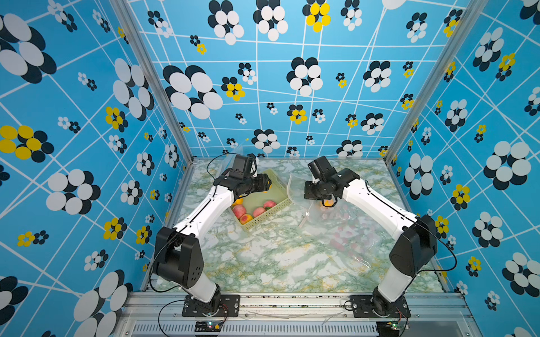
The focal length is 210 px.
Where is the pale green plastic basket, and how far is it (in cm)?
(277, 192), 109.0 cm
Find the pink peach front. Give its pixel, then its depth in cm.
(259, 210), 93.7 cm
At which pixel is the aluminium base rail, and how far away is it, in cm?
(158, 315), 68.0 cm
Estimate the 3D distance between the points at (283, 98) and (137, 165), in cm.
69.1
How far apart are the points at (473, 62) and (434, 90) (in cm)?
17.3
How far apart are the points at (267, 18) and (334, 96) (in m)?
0.43
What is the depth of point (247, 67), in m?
0.88
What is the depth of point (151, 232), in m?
0.91
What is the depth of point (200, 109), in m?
1.02
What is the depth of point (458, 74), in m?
0.79
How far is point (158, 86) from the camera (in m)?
0.90
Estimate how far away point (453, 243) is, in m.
0.81
